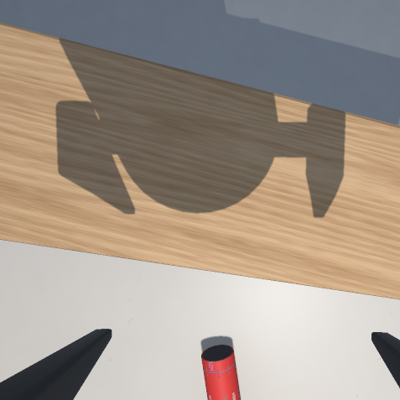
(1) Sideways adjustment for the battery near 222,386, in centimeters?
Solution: Close to 1.2 centimeters to the left.
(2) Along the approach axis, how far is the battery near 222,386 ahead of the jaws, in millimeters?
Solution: 73 millimeters ahead.
